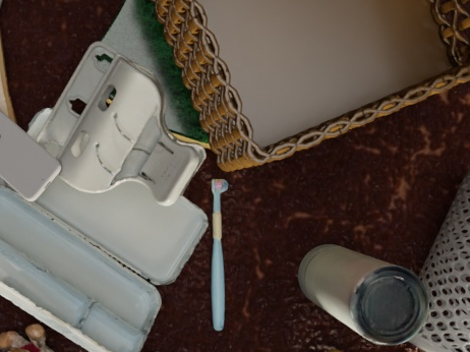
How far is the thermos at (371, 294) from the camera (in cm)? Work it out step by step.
Opposite edges: (301, 261), (424, 323)
Actual span across the line of sight ≈ 12.7 cm
Span in the image = √((424 - 301)² + (323 - 261)²) = 138 px
Focal length ≈ 930 px
Distance from the camera = focal length · actual span / span in the image = 930 · 12.7 / 138 = 85.6 cm
